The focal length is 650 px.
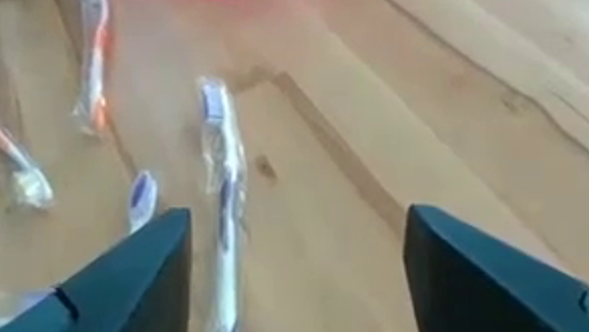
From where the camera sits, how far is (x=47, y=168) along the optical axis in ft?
1.388

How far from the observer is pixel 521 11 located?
0.424m

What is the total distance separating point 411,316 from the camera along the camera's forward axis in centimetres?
31.1

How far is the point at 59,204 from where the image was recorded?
0.400 m

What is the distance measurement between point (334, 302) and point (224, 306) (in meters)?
0.055

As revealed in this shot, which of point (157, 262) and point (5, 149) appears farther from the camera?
point (5, 149)

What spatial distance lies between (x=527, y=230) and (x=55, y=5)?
0.429m

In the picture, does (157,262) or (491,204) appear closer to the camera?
(157,262)

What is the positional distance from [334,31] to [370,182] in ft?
0.439

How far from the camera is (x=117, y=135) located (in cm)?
42.9

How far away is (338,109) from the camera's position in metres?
0.403

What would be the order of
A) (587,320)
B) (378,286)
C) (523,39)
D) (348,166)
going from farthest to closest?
(523,39)
(348,166)
(378,286)
(587,320)

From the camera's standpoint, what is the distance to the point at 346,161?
0.376 m

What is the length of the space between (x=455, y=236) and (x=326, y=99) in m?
0.321

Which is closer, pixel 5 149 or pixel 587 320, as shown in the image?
pixel 587 320

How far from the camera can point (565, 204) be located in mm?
332

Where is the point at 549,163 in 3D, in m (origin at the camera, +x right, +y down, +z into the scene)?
(0.132, -0.002, 0.348)

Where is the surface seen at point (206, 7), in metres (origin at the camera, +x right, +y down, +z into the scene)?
(-0.070, -0.124, 0.501)

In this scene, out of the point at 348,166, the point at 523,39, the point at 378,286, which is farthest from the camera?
the point at 523,39

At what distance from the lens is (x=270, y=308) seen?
1.073 ft

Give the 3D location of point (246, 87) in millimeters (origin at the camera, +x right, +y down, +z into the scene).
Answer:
(-33, -53, 433)

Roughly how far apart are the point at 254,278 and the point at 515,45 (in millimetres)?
215

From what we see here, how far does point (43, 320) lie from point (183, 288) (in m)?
0.031
